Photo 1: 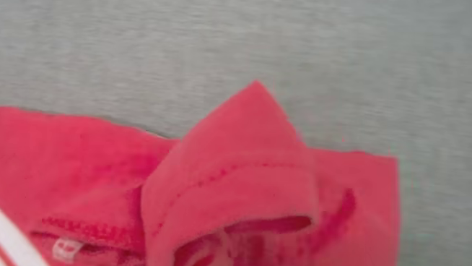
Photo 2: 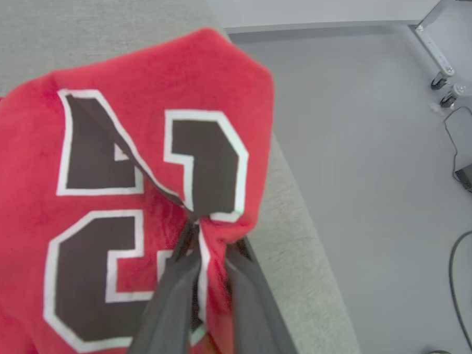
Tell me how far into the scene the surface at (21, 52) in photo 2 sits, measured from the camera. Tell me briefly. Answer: Around 19.7 cm.
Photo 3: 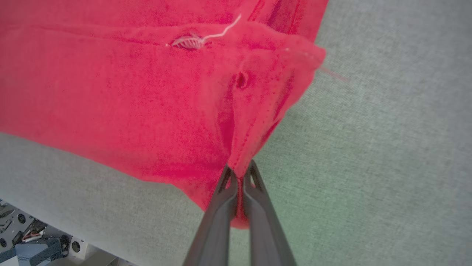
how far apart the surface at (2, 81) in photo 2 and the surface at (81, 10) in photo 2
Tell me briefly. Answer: About 11.4 cm apart.
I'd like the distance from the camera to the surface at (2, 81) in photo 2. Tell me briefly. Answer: Close to 18.0 cm.
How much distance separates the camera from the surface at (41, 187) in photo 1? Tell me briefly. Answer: Approximately 17.0 cm.
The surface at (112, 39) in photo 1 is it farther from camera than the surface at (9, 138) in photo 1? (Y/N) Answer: Y
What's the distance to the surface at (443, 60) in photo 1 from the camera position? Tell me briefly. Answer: Estimated at 22.7 cm.
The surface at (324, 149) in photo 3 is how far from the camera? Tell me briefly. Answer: Its depth is about 11.6 cm.
